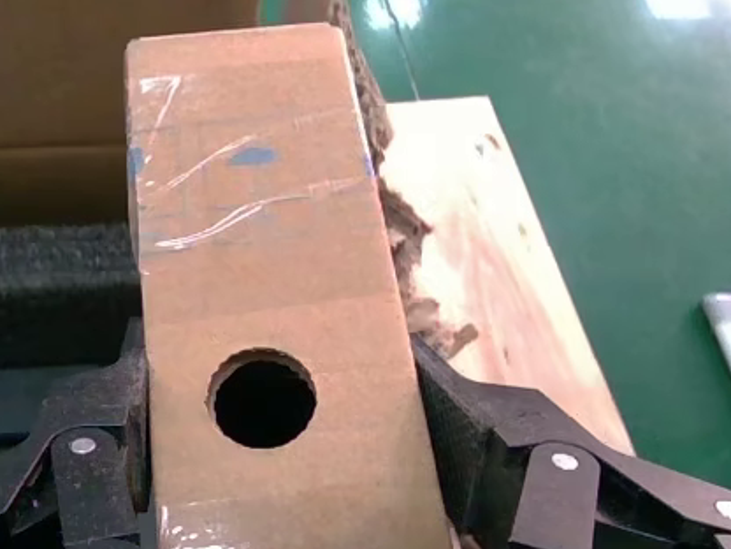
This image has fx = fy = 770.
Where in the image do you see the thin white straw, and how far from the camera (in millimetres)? Can't see any thin white straw.
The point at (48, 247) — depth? ~450 millimeters.
